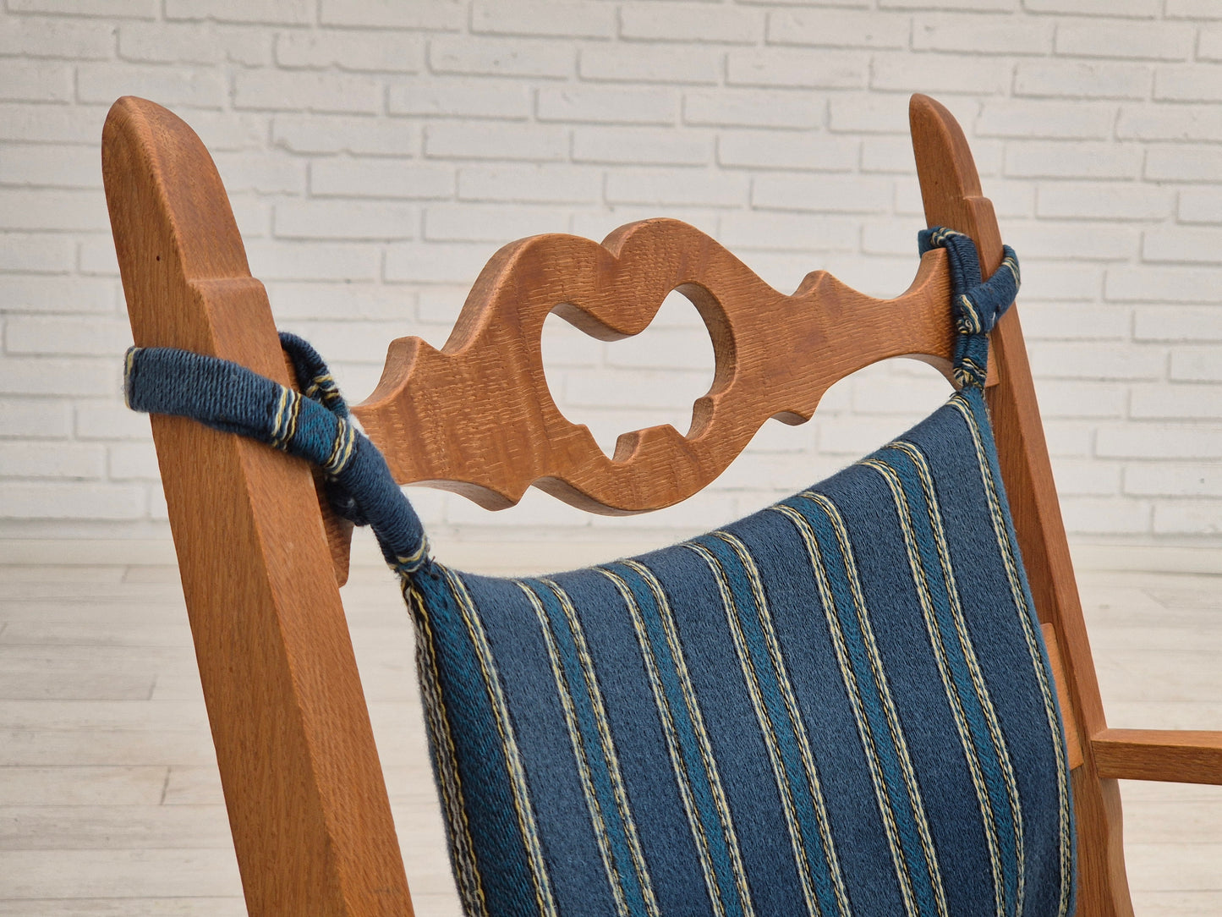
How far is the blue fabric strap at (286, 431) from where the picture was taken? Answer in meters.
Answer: 0.943
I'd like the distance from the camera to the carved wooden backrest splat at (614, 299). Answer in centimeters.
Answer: 117.9
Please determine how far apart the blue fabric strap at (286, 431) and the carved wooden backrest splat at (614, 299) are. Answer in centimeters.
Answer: 30.9
